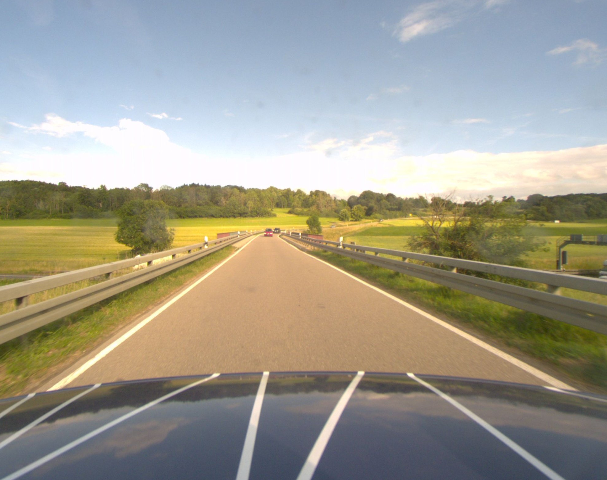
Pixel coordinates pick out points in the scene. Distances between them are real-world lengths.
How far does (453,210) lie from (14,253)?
91463 mm

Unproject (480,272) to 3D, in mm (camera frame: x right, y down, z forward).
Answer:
(10094, 1842, 18094)

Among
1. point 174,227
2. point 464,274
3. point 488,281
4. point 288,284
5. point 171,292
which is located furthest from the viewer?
point 174,227

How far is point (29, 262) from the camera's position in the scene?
47.7 meters

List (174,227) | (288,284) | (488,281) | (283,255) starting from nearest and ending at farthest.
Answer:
(288,284) → (488,281) → (283,255) → (174,227)

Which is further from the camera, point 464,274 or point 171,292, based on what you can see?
point 464,274

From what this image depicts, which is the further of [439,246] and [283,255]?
[283,255]

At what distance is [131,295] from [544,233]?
70.3 feet

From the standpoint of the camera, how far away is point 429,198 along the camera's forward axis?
21263mm

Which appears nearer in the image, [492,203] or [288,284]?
[288,284]

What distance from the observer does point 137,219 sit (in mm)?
51994

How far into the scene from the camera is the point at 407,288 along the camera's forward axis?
24.4ft

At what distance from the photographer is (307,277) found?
39.9ft

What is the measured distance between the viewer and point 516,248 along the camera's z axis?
16914mm

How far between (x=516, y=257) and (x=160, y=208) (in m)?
54.2

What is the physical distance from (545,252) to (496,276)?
324cm

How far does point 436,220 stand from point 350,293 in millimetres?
14997

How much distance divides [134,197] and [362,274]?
56585 mm

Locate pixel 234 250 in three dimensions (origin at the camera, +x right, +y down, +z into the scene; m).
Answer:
(-5.22, 0.79, 20.07)

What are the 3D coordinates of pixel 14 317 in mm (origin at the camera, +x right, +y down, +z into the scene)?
(-3597, 965, 3052)

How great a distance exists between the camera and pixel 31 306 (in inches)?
128

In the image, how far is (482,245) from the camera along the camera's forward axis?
1916 cm

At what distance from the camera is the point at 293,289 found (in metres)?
9.68
